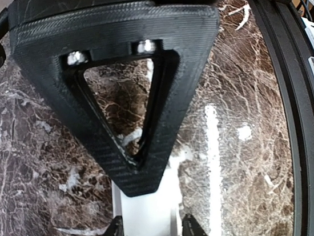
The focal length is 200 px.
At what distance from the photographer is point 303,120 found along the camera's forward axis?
14.4 centimetres

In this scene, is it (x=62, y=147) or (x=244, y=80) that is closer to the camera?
(x=62, y=147)

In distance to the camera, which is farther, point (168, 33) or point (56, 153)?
point (56, 153)

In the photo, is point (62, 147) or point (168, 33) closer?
point (168, 33)

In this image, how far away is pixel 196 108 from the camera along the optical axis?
0.142 m

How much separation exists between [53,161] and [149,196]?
76 mm

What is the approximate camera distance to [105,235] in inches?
2.75

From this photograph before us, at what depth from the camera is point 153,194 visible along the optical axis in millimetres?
96

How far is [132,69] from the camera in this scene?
150 millimetres

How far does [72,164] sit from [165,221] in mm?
74

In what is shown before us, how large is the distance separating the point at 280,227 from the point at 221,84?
0.124 meters

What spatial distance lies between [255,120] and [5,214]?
21.1 centimetres

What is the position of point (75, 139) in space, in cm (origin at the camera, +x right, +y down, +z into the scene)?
(-5.8, 1.5, 13.0)

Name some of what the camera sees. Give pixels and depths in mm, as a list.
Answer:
- remote (146, 221): 93 mm

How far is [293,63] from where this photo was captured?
6.42 inches

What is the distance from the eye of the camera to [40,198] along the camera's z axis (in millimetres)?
115

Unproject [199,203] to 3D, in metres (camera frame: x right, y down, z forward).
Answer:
(0.028, 0.057, 0.121)

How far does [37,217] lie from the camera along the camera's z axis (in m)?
0.110
